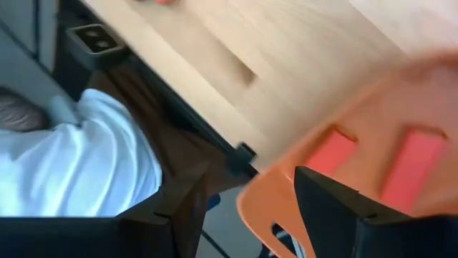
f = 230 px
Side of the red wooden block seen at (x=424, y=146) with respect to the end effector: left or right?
right
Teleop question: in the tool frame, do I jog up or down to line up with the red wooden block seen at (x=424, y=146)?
down
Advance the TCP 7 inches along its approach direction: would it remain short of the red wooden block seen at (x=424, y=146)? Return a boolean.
false
